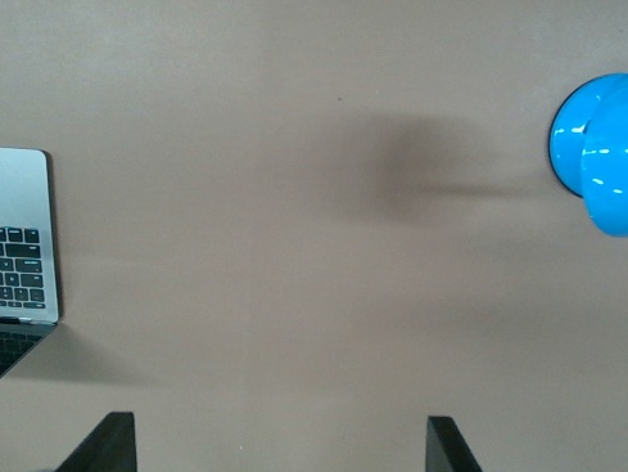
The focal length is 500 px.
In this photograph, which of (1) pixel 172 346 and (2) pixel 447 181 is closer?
(2) pixel 447 181

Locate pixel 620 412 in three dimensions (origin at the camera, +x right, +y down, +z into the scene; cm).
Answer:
(40.7, 23.4, 64.6)

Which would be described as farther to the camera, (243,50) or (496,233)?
(496,233)

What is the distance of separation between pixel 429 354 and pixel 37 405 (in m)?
0.515

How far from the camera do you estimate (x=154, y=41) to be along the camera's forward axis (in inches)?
21.20

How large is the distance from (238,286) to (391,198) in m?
0.211

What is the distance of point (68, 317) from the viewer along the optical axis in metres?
0.615

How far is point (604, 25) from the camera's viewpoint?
535 mm

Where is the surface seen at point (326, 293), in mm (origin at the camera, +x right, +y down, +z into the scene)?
(16, 71, 607)

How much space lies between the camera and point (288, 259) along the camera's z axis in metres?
0.596

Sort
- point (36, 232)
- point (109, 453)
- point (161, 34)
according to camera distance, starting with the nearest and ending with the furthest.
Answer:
point (109, 453), point (161, 34), point (36, 232)

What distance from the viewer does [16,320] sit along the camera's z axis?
608 mm

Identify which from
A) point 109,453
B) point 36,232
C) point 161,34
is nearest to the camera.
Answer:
point 109,453

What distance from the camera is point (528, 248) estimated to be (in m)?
0.594

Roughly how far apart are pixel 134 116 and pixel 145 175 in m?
0.066

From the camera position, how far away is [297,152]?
1.859 feet

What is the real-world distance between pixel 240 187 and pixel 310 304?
164 mm

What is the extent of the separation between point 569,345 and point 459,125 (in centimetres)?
31.5

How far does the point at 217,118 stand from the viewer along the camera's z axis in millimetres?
558

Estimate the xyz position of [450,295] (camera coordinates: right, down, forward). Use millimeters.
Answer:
(167, 73, 607)

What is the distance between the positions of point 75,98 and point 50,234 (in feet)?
0.525

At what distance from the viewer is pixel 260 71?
1.790ft

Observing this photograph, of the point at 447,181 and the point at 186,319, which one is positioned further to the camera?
the point at 186,319
